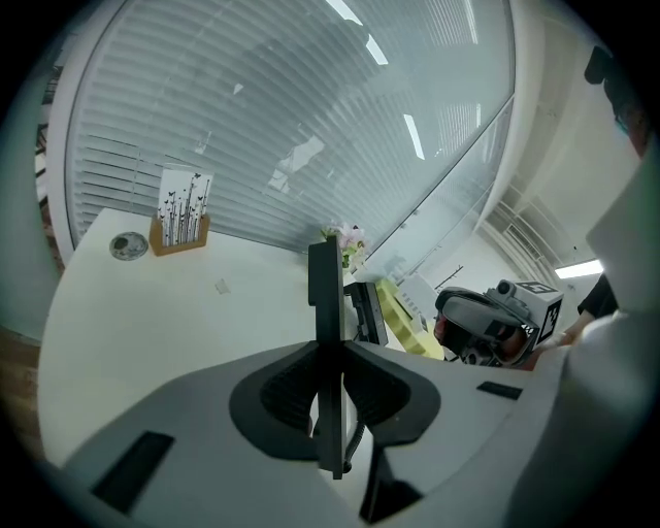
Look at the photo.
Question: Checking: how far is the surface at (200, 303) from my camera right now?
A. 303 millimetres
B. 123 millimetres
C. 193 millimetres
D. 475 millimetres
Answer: C

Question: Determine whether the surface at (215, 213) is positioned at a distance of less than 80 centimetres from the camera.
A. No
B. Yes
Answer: B

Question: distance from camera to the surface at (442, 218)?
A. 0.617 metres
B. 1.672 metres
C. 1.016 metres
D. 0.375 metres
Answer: C

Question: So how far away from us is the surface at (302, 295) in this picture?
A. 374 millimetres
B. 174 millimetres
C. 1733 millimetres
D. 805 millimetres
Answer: A

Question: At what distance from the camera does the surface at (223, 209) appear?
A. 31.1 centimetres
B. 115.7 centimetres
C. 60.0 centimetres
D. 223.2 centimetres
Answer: A

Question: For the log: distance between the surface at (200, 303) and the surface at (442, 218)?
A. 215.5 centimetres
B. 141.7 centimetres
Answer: B

